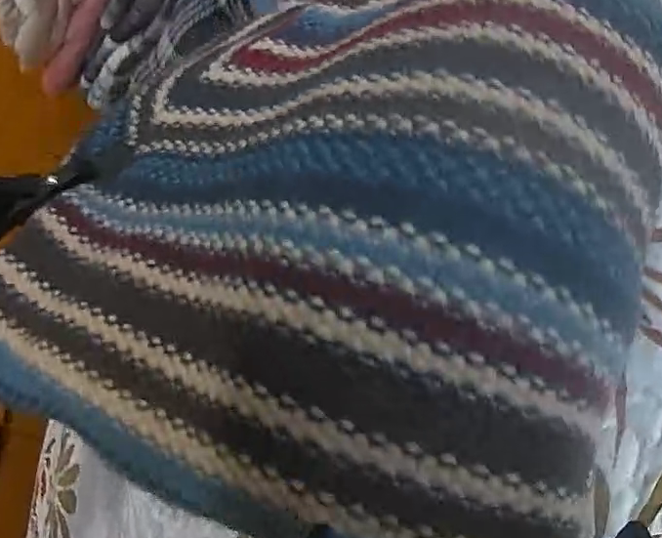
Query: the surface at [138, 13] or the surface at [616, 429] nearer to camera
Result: The surface at [616, 429]
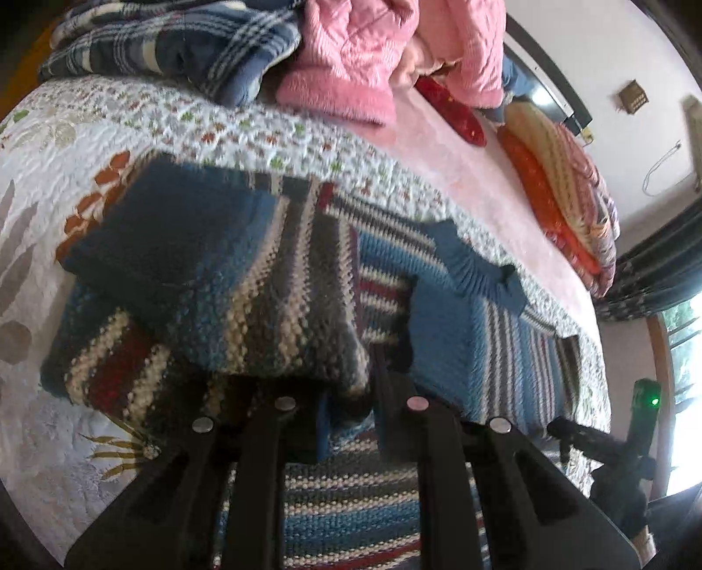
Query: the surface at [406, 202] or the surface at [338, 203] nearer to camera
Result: The surface at [338, 203]
